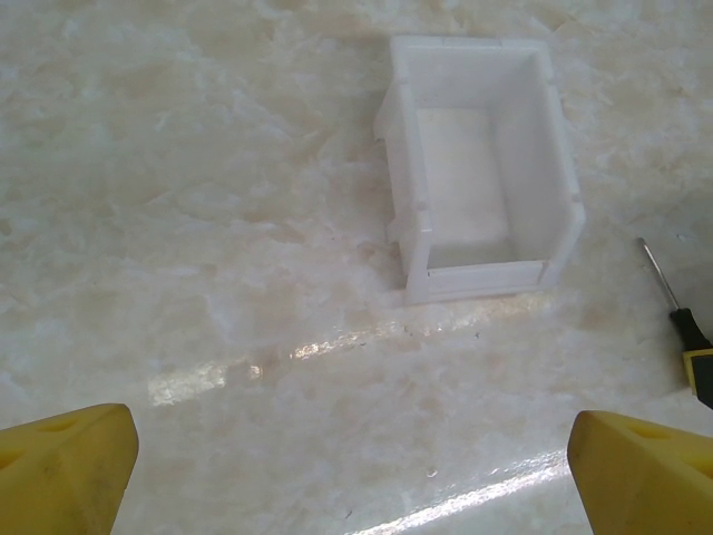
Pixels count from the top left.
Query: If this photo were rotated 90 degrees clockwise, would the screwdriver at (674, 318) end up nearer the top or bottom?
Result: Bottom.
Query: Would swinging the camera right bring the screwdriver at (674, 318) closer to the middle of the image?
Result: Yes.
